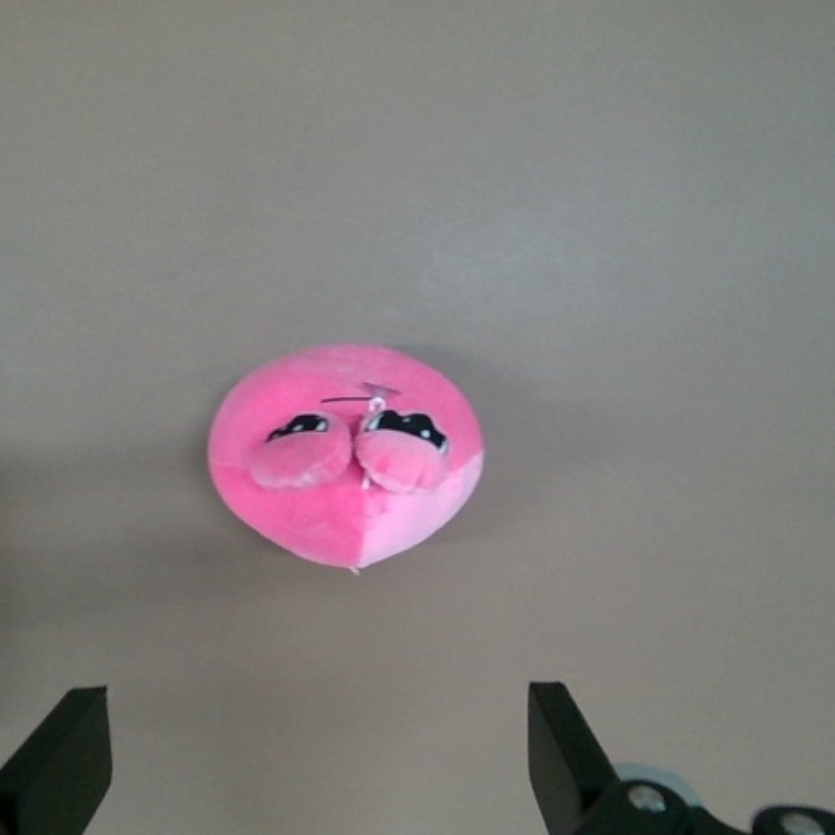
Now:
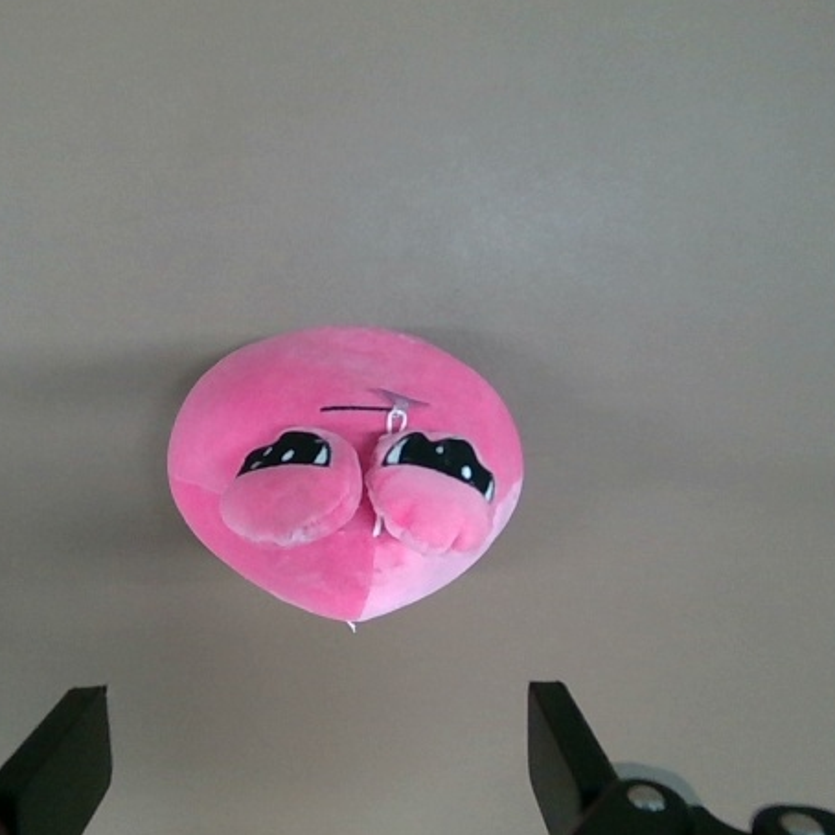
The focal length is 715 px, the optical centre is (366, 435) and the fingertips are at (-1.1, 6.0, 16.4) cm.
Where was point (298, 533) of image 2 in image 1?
[307, 475]
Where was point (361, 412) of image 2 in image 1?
[351, 402]
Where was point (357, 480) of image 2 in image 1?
[347, 442]
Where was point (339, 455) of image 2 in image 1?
[334, 425]
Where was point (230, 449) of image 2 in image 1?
[256, 435]
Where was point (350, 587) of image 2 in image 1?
[350, 533]
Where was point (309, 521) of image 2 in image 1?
[314, 467]
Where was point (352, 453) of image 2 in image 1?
[343, 425]
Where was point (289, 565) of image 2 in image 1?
[303, 518]
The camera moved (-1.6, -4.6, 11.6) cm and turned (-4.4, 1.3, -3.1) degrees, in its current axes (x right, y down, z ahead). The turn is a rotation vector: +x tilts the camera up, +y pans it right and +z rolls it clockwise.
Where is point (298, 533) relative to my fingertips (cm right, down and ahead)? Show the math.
Match in image 1: (307, 475)
Lens distortion: small
Corrected for the turn = (307, 475) rotated by (4.4, -1.3, 3.1) degrees = (290, 416)
Disparity in y = 416 - 533 = -117 px
Pixels from centre = 416 - 435 = -19 px
Depth = (focal length * move down - pixels from centre * move ahead) / disparity = (715 * (-4.6) - (-19) * 11.6) / (-117) = (-3289 - (-220.4)) / (-117) = -3068.6 / (-117) = 26.2 cm
Right of the camera = (x - centre x) * depth / focal length = (298 - 366) * 26.2 / 715 = -2.5 cm
Down from the camera = (y - centre y) * depth / focal length = (533 - 435) * 26.2 / 715 = 3.6 cm
From the fingertips = (right, down, depth) - fingertips = (-2.5, 3.6, 26.2) - (-1.1, 6.0, 16.4) = (-1.4, -2.4, 9.8) cm
Would closing now pinch that exact spot? no
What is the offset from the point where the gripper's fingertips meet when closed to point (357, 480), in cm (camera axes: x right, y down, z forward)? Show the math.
Match in image 1: (347, 442)
Lens distortion: small
Corrected for the turn = (347, 442) rotated by (4.4, -1.3, 3.1) degrees = (332, 386)
Disparity in y = 386 - 480 = -94 px
Pixels from centre = 386 - 435 = -49 px
Depth = (focal length * move down - pixels from centre * move ahead) / disparity = (715 * (-4.6) - (-49) * 11.6) / (-94) = (-3289 - (-568.4)) / (-94) = -2720.6 / (-94) = 28.9 cm
Right of the camera = (x - centre x) * depth / focal length = (357 - 366) * 28.9 / 715 = -0.4 cm
Down from the camera = (y - centre y) * depth / focal length = (480 - 435) * 28.9 / 715 = 1.8 cm
From the fingertips = (right, down, depth) - fingertips = (-0.4, 1.8, 28.9) - (-1.1, 6.0, 16.4) = (0.7, -4.2, 12.5) cm
Would closing now pinch that exact spot? no
